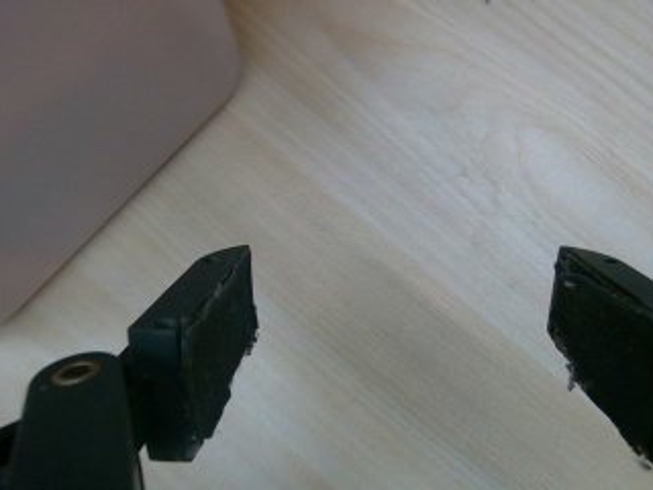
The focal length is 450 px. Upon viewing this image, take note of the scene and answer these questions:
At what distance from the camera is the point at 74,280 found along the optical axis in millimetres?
169

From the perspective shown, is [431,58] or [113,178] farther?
[431,58]

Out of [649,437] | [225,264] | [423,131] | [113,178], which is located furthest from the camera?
[423,131]

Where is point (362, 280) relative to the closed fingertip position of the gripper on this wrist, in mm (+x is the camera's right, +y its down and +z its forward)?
(-4, 7, 54)

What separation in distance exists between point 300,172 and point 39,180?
0.083 m

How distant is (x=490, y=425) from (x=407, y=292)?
0.056 metres

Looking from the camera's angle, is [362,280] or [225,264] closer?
[225,264]

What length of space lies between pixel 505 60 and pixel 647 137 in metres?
0.066

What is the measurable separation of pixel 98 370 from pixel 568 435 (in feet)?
0.517

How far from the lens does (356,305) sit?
164 mm

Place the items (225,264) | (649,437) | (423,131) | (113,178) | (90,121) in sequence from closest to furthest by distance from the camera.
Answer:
(649,437)
(225,264)
(90,121)
(113,178)
(423,131)

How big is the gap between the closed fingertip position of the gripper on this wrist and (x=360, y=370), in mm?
63

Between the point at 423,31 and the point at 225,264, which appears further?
the point at 423,31

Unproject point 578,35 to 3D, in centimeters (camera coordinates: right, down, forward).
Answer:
(10.5, -8.7, 17.5)

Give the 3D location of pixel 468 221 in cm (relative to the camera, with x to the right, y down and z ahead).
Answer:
(5.5, -0.9, 16.7)

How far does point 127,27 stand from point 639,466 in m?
0.214

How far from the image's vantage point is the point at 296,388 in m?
0.161

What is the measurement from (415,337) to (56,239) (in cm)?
12.6

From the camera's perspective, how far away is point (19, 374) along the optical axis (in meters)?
0.166

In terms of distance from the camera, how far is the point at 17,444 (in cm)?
5.5

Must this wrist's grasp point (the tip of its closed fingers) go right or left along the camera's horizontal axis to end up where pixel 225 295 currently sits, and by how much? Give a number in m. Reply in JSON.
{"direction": "left", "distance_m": 0.037}

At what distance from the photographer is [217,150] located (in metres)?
0.174

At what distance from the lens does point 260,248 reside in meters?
0.168

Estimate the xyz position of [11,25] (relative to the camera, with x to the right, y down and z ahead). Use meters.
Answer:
(-0.060, -0.042, 0.089)

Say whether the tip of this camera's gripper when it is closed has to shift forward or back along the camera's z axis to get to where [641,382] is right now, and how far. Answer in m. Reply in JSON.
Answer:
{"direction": "back", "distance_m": 0.045}

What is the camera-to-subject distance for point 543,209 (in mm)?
166

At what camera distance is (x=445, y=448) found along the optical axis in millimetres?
156
